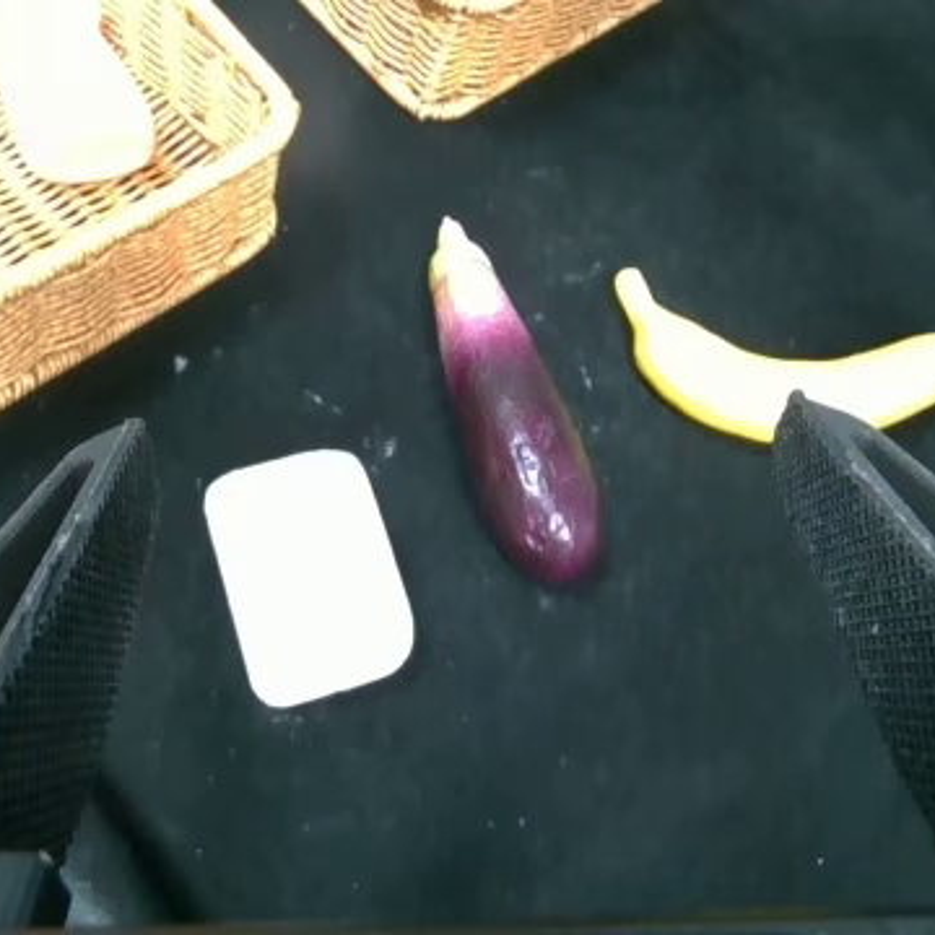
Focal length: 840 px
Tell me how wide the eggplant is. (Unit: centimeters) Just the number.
4.1

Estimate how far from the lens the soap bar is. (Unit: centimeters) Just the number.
29.3

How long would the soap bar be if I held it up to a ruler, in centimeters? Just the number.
8.7

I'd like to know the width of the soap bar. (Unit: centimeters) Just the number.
6.1

